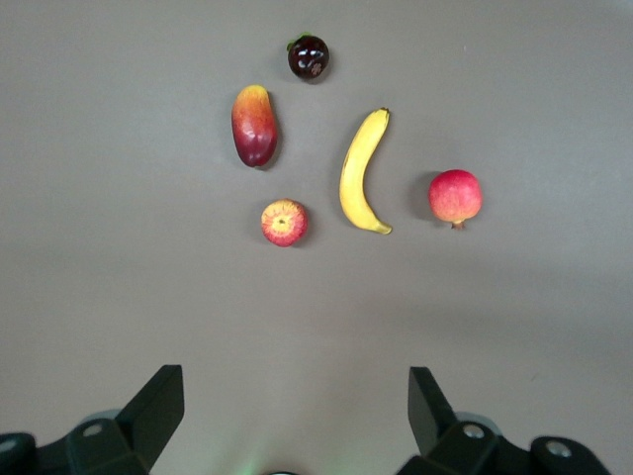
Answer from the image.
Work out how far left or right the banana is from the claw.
Right: 6 cm
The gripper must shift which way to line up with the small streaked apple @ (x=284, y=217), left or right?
Left
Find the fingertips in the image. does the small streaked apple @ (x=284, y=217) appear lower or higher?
Higher
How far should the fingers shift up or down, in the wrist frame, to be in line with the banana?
Up: 8 cm
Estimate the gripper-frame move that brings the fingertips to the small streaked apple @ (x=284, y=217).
Left: 4 cm, up: 6 cm, forward: 41 cm
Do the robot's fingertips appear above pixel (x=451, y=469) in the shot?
Yes
